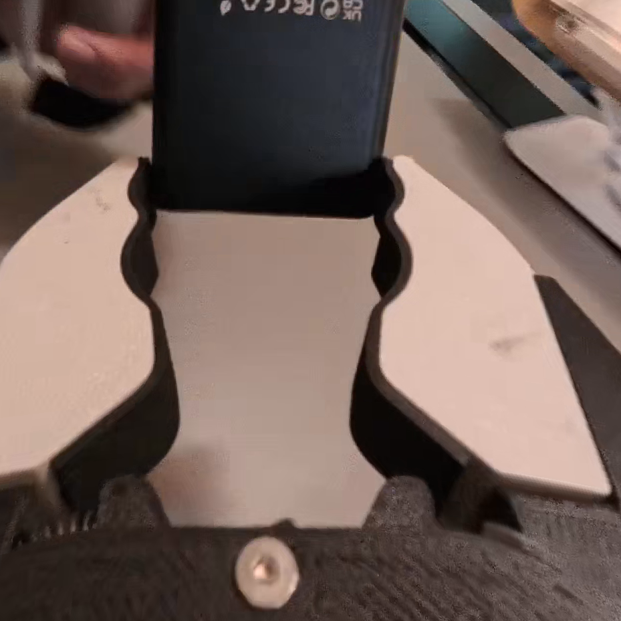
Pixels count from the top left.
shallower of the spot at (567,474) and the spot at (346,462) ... spot at (567,474)
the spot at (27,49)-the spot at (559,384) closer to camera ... spot at (559,384)
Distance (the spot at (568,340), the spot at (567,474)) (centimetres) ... 2.2
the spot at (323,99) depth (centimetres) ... 10.9
